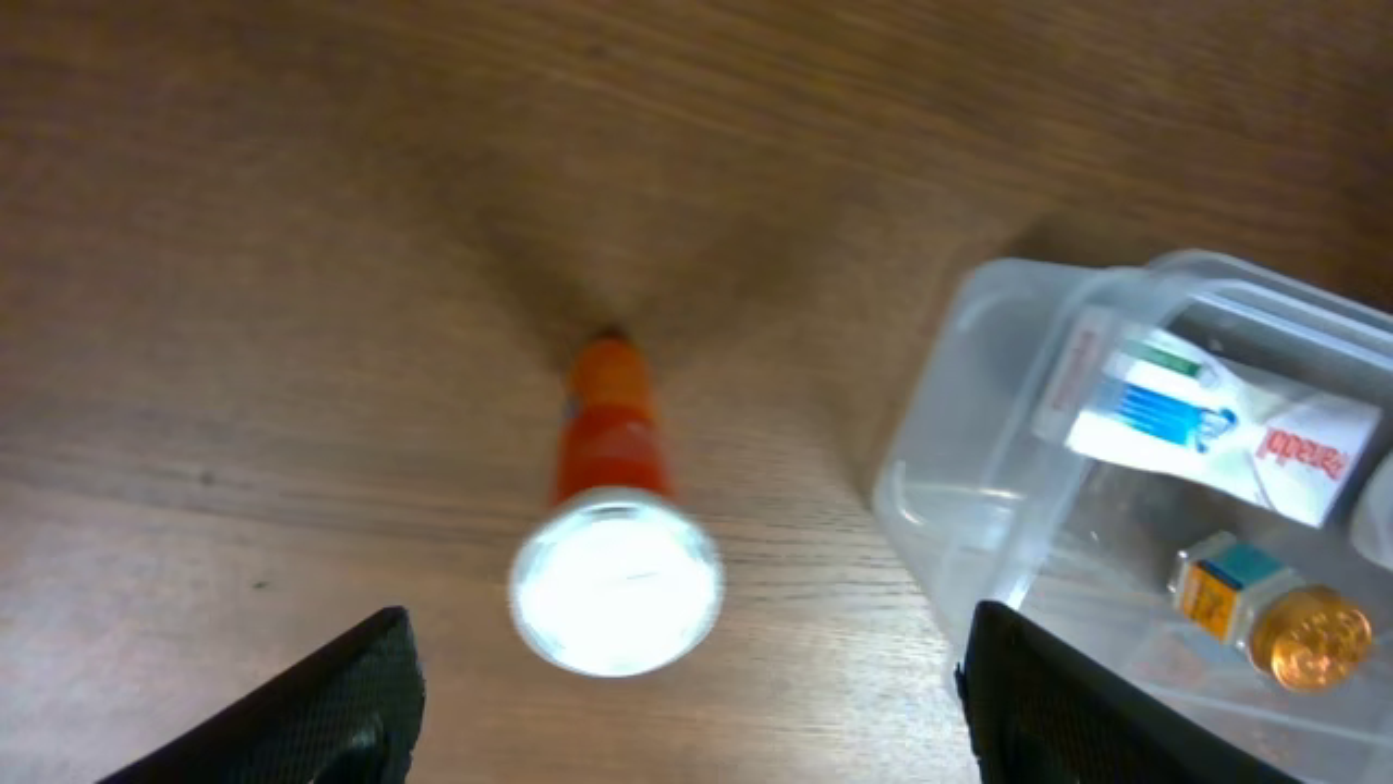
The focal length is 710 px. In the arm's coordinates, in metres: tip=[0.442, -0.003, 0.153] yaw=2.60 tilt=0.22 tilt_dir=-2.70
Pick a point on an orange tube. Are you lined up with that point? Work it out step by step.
Orange tube: at (612, 456)
Going straight down, the gripper lands at: (674, 554)
Offset right in the picture: about -0.009 m
Offset up in the picture: about 0.007 m
Picture right, in the arm's axes = (cos(yaw), sin(yaw)) = (cos(2.60), sin(2.60)) = (-0.857, 0.516)
Picture up, in the arm's axes = (-sin(yaw), cos(yaw)) = (-0.516, -0.857)
Move = offset right * picture right + offset up * picture up = -0.009 * (-0.857, 0.516) + 0.007 * (-0.516, -0.857) = (0.004, -0.011) m
Goal = tip + move = (0.442, -0.003) + (0.004, -0.011) = (0.446, -0.014) m
Length of the move = sqrt(0.004^2 + (-0.011)^2) = 0.012 m
Lined up (within 0.02 m)? 0.012 < 0.02, so yes
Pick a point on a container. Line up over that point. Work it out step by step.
Container: at (1028, 525)
Going straight down, the gripper lands at: (674, 554)
Offset right in the picture: about 0.093 m
Offset up in the picture: about -0.021 m (measured parallel to the ground, though from here the point appears above the landing spot)
Picture right, in the arm's axes = (cos(yaw), sin(yaw)) = (cos(2.60), sin(2.60)) = (-0.857, 0.516)
Picture up, in the arm's axes = (-sin(yaw), cos(yaw)) = (-0.516, -0.857)
Move = offset right * picture right + offset up * picture up = 0.093 * (-0.857, 0.516) + (-0.021) * (-0.516, -0.857) = (-0.069, 0.066) m
Goal = tip + move = (0.442, -0.003) + (-0.069, 0.066) = (0.373, 0.063) m
Length of the move = sqrt((-0.069)^2 + 0.066^2) = 0.095 m
Lined up before the move (within 0.02 m)? 0.095 >= 0.02, so no
